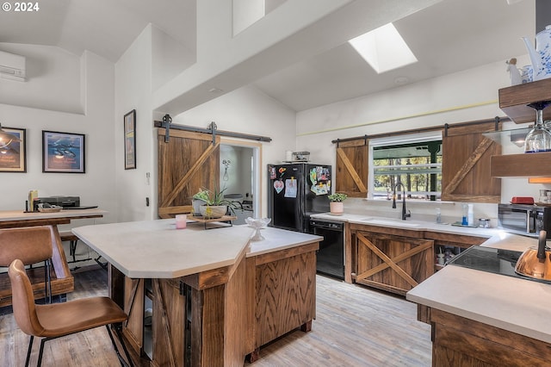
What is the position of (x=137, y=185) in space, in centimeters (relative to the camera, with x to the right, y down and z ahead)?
(-197, 3, 395)

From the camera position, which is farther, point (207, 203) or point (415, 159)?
point (415, 159)

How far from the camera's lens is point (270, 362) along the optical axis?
6.88ft

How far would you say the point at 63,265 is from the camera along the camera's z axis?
3330 mm

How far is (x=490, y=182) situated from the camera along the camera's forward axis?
316 centimetres

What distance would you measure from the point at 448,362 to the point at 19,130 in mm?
5251

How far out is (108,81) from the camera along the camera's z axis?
4.57m

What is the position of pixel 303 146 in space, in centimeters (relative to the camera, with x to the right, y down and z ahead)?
(53, -70, 528)

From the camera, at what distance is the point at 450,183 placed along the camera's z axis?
3469mm

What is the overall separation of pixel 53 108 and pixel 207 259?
4316mm

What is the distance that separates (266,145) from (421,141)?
246cm

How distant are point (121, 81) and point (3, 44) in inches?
58.4

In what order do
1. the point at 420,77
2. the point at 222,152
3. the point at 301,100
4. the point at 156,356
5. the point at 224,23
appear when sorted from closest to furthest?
1. the point at 156,356
2. the point at 224,23
3. the point at 420,77
4. the point at 301,100
5. the point at 222,152

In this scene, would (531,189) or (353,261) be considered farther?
(353,261)

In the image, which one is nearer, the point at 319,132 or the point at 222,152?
the point at 319,132

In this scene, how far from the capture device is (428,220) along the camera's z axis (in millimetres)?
3707

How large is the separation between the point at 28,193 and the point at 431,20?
17.8ft

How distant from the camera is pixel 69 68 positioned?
4328mm

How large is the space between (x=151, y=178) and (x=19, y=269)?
230cm

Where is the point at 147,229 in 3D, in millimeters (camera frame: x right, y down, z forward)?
(-1111, 400, 2408)

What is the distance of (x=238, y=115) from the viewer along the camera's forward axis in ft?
15.0

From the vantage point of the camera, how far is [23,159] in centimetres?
389

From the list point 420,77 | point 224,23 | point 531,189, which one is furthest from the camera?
point 420,77
